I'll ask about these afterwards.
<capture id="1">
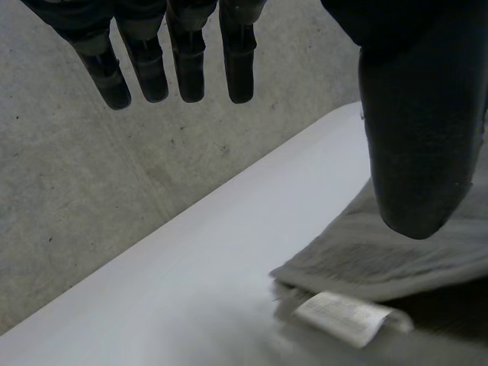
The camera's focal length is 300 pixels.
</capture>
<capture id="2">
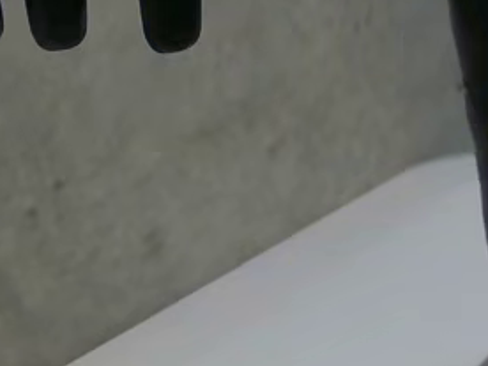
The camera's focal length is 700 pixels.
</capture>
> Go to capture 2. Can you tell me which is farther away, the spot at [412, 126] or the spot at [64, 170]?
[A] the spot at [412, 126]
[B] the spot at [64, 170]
[A] the spot at [412, 126]
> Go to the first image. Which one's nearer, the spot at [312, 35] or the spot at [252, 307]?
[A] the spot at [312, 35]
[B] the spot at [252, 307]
[B] the spot at [252, 307]
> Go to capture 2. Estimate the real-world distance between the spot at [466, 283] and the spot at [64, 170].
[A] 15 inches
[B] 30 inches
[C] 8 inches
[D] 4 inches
[A] 15 inches
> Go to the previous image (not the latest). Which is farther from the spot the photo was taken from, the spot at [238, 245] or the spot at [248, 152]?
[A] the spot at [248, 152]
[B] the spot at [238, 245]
[A] the spot at [248, 152]
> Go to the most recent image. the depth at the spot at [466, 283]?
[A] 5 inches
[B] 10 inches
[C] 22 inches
[C] 22 inches
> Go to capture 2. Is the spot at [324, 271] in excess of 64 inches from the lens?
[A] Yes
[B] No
[B] No
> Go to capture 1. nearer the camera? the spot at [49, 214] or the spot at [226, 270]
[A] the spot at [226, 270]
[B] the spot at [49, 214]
[A] the spot at [226, 270]
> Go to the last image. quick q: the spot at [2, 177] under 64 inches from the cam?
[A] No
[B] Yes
[B] Yes
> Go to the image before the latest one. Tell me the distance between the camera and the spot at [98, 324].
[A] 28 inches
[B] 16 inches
[B] 16 inches
